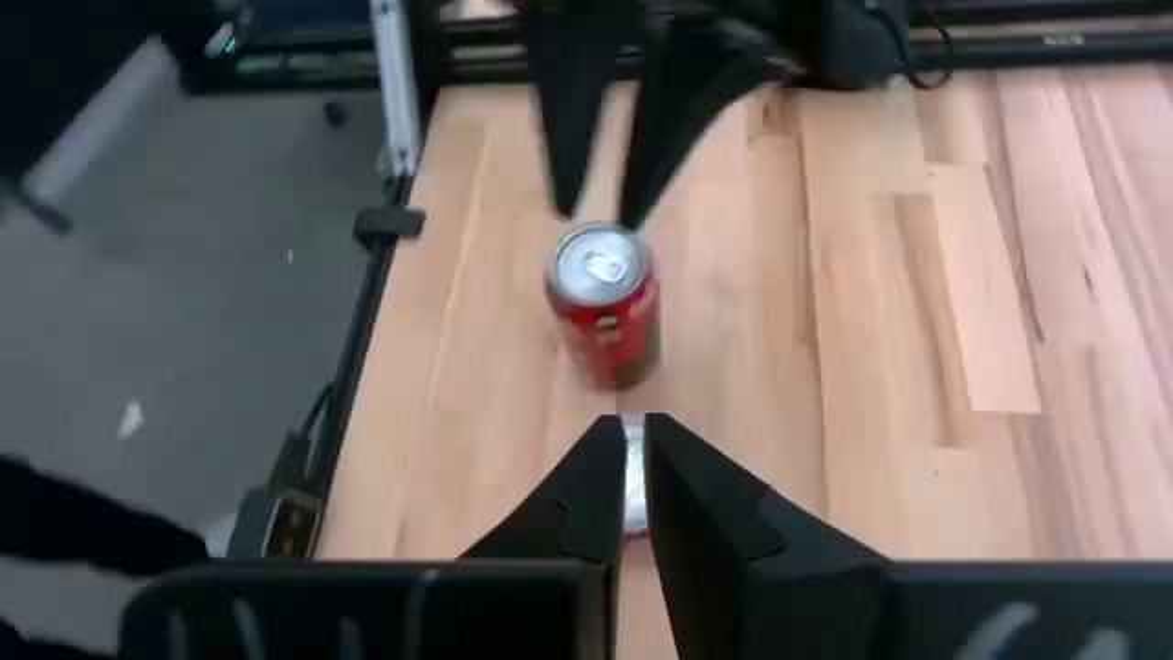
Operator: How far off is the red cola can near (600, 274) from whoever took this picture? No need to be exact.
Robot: About 13 in.
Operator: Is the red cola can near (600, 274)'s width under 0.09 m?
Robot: Yes.
